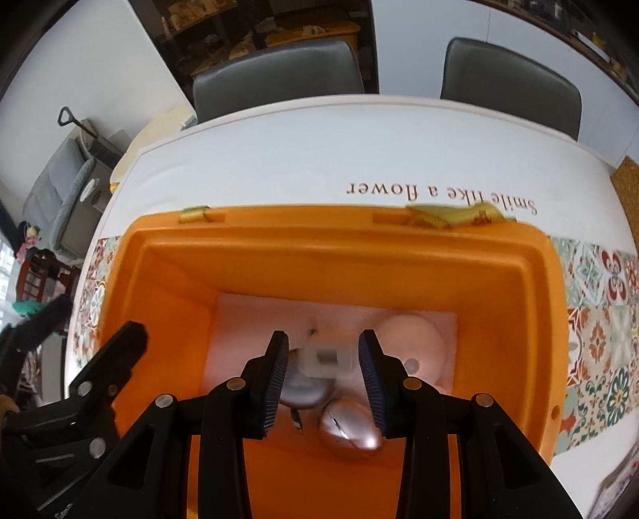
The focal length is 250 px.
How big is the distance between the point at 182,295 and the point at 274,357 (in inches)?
6.42

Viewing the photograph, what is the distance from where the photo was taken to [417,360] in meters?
0.17

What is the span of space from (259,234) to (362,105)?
0.39 m

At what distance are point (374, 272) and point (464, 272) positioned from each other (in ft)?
0.18

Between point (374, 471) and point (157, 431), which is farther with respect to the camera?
point (374, 471)

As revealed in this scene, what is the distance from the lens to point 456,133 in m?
0.31

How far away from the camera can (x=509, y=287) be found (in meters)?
0.12

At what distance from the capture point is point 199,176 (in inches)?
14.58

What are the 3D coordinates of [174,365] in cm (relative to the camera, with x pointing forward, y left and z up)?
(19.5, 14.3, -8.7)

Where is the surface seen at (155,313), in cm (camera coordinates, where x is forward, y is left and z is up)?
(17.3, 14.2, -3.3)

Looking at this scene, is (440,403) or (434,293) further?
(434,293)

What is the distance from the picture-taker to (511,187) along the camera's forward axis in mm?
261

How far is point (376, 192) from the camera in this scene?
291 mm

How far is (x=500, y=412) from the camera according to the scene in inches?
2.09

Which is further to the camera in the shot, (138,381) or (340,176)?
(340,176)

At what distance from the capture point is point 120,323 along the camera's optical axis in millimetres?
136

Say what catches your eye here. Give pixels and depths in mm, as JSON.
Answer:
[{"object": "silver mouse", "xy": [351, 433], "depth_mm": 169}]

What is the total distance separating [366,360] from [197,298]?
0.641ft
